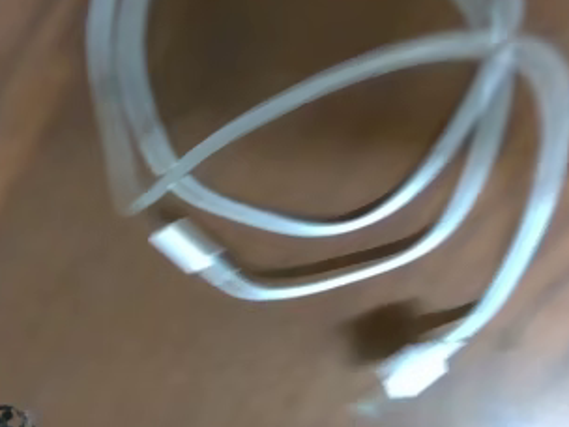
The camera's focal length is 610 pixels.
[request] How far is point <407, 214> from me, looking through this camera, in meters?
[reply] 0.180 m
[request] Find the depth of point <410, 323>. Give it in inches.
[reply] 7.2 in
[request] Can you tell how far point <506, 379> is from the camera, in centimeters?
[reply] 17.5 cm
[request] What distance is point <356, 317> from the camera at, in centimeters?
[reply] 18.6 cm
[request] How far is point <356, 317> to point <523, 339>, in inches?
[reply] 2.0 in
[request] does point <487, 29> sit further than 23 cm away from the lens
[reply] no
